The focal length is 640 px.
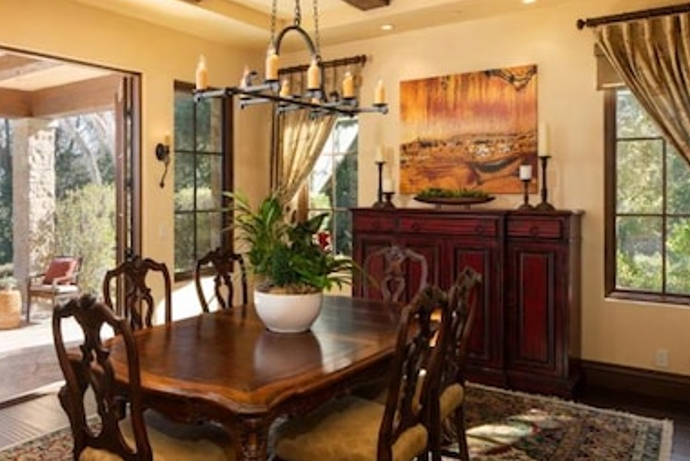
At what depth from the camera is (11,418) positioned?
12.2ft

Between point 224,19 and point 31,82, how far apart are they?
354 centimetres

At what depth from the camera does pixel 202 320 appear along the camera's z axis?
3145 millimetres

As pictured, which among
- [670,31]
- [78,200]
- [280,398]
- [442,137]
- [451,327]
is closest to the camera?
[280,398]

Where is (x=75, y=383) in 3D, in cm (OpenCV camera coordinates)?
(-93, 53, 208)

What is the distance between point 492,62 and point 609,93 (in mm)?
842

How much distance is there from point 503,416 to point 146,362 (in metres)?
2.44

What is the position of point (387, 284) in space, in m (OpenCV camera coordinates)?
(0.27, 0.36, 4.30)

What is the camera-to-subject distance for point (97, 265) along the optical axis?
7983 mm

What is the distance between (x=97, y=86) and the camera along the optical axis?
6918 millimetres

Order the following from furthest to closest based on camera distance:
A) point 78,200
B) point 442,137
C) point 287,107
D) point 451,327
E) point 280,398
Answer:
point 78,200, point 442,137, point 287,107, point 451,327, point 280,398

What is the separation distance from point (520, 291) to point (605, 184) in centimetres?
97

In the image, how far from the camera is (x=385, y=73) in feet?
18.0

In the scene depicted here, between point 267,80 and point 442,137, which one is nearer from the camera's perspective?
point 267,80

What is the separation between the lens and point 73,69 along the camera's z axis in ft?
21.3

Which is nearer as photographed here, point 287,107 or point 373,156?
point 287,107

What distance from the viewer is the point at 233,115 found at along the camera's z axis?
570 cm

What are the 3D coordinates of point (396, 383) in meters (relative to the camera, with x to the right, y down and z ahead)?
(0.17, 0.52, 2.16)

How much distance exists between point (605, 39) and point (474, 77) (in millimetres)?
933

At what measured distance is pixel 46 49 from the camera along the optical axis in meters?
4.06

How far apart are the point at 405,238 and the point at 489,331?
2.96 ft

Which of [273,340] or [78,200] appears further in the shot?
[78,200]

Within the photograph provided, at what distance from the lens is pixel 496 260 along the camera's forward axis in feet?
15.1
